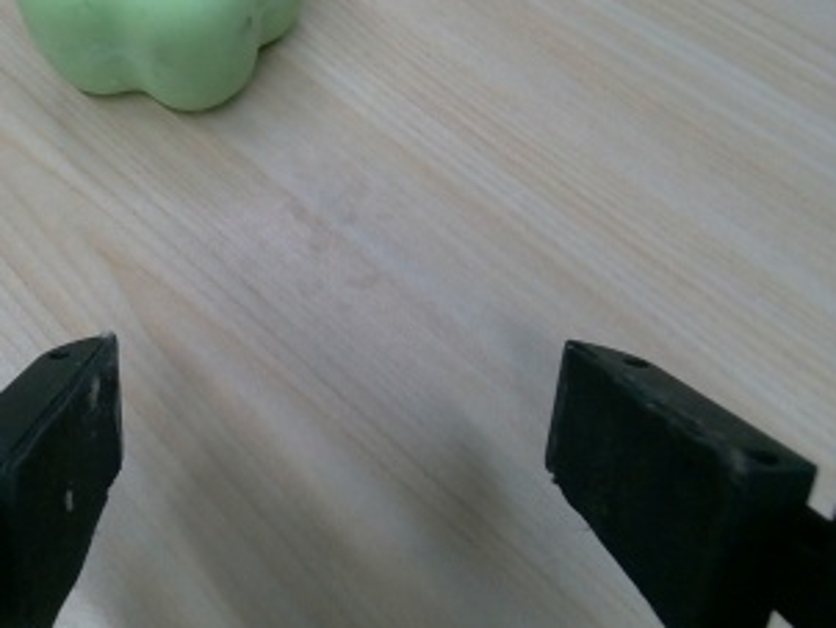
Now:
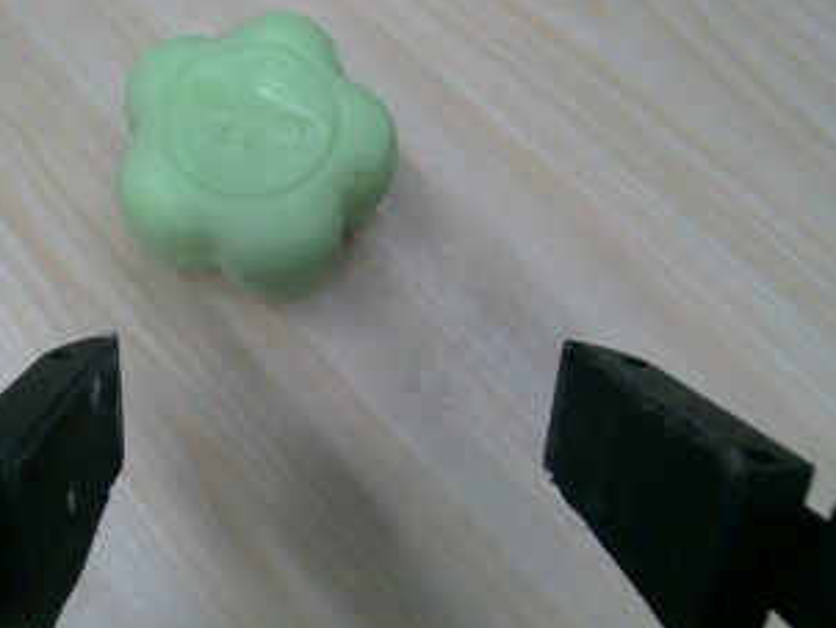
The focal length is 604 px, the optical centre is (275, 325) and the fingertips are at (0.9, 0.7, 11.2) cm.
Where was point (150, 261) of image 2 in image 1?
[65, 93]
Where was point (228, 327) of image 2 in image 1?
[154, 150]
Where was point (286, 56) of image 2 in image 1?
out of view
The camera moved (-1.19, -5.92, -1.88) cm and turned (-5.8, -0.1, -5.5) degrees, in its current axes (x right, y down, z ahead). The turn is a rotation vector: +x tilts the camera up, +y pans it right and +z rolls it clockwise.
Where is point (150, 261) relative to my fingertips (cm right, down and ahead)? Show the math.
Same point in image 1: (65, 93)
Lens distortion: small
Without the rotation = (65, 93) rotated by (5.8, 0.1, 5.5) degrees = (84, 0)
Parallax in y = 0 − 261 = -261 px
Pixels from centre = 0 − 325 = -325 px
Depth = (focal length × move down − pixels from centre × move ahead) / parallax = (604 × (-5.92) − (-325) × (-1.88)) / (-261) = (-3575.68 − 611) / (-261) = -4186.68 / (-261) = 16.0 cm
Right of the camera = (x − centre x) × depth / focal length = (150 − 275) × 16.0 / 604 = -3.3 cm
Down from the camera = (y − centre y) × depth / focal length = (261 − 325) × 16.0 / 604 = -1.7 cm
Offset = (right, down, depth) − fingertips = (-3.3, -1.7, 16.0) − (0.9, 0.7, 11.2) = (-4.2, -2.4, 4.8) cm
Is that point where the fingertips would close? no
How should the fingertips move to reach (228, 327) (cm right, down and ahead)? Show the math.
Same point in image 1: (154, 150)
Lens distortion: small
Without the rotation = (154, 150) rotated by (5.8, 0.1, 5.5) degrees = (172, 70)
Parallax in y = 70 − 327 = -257 px
Pixels from centre = 70 − 325 = -255 px
Depth = (focal length × move down − pixels from centre × move ahead) / parallax = (604 × (-5.92) − (-255) × (-1.88)) / (-257) = (-3575.68 − 479.4) / (-257) = -4055.08 / (-257) = 15.8 cm
Right of the camera = (x − centre x) × depth / focal length = (228 − 275) × 15.8 / 604 = -1.2 cm
Down from the camera = (y − centre y) × depth / focal length = (327 − 325) × 15.8 / 604 = 0.1 cm
Offset = (right, down, depth) − fingertips = (-1.2, 0.1, 15.8) − (0.9, 0.7, 11.2) = (-2.1, -0.6, 4.6) cm
Is that point where the fingertips would close? no
